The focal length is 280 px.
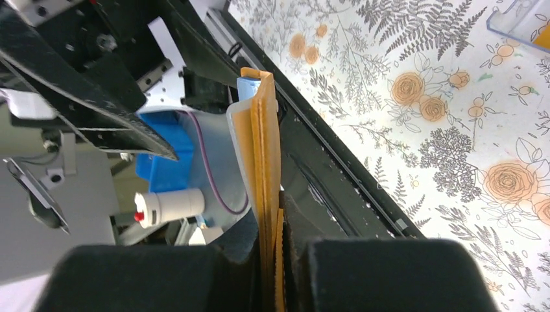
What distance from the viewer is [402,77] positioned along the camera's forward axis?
1.139ft

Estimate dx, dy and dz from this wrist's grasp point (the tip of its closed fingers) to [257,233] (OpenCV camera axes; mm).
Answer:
(-6, 5, -60)

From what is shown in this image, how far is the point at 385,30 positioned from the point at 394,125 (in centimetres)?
12.3

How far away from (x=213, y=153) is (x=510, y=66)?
0.614m

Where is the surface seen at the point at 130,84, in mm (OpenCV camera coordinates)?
(-123, -62, 231)

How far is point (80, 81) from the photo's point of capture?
17.7cm

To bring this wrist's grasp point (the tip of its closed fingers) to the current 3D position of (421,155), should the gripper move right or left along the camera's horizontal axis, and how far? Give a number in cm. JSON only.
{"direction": "right", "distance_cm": 17.4}

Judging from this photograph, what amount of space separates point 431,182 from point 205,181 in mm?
594

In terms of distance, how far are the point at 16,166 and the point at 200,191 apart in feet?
1.313

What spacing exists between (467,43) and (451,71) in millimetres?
30

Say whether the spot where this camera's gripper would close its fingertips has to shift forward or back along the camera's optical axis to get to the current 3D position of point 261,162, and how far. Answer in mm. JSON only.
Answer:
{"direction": "back", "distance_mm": 59}

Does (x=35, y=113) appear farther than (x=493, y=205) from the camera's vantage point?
Yes

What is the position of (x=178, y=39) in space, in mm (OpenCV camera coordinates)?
(-84, -101, 235)

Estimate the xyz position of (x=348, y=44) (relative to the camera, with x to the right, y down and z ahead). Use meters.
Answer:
(0.102, -0.165, 0.403)

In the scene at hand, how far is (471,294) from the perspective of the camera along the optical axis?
0.101 feet

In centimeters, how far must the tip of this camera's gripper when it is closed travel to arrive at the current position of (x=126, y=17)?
18.1

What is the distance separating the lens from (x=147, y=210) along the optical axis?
690 millimetres

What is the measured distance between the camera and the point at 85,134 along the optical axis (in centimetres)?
20.9

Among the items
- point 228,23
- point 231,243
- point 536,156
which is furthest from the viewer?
point 228,23

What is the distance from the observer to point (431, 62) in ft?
1.051

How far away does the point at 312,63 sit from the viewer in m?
0.459

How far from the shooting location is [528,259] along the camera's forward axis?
26.6 centimetres

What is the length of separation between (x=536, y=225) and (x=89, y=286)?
353mm

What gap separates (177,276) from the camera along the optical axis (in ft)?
0.106

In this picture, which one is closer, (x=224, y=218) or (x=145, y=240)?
(x=224, y=218)

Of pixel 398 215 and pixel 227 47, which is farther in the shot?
pixel 227 47

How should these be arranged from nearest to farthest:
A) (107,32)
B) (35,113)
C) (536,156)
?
1. (107,32)
2. (536,156)
3. (35,113)
